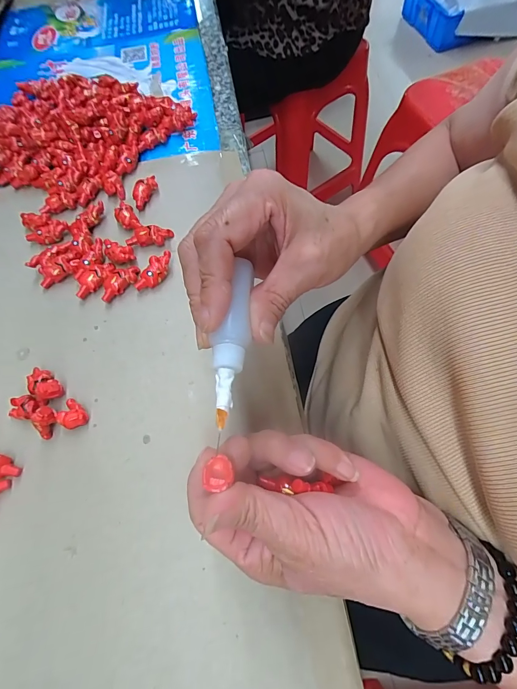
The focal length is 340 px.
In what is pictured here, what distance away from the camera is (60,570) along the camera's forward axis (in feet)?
0.724

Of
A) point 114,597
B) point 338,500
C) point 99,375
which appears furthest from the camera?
point 99,375

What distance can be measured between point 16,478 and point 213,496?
180 millimetres

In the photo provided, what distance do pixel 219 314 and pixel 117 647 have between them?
8.07 inches

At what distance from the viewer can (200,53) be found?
457 millimetres

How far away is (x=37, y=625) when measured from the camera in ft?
0.687

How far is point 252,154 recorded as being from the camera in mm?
1381

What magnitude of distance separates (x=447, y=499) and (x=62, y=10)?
78.1cm

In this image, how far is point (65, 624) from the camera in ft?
0.681

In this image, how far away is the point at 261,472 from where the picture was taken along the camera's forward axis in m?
0.202

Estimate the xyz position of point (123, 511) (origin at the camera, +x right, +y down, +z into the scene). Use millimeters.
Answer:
(-92, 113, 231)

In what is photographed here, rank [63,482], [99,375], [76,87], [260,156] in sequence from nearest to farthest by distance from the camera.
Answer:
[63,482] → [99,375] → [76,87] → [260,156]

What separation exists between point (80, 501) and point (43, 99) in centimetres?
46.7

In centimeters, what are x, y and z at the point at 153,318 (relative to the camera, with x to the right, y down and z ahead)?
(-9.0, -2.2, 29.1)

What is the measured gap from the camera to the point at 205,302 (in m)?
0.169

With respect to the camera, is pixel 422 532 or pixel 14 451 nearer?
pixel 422 532

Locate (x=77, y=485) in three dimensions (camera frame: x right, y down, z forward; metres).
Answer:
(-0.128, 0.100, 0.242)

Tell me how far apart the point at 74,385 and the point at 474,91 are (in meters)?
1.029

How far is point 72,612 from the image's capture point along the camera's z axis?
210mm

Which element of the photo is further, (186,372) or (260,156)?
(260,156)

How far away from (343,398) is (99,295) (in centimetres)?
22.9

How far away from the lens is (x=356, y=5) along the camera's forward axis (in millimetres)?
718

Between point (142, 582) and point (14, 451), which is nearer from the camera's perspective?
point (142, 582)
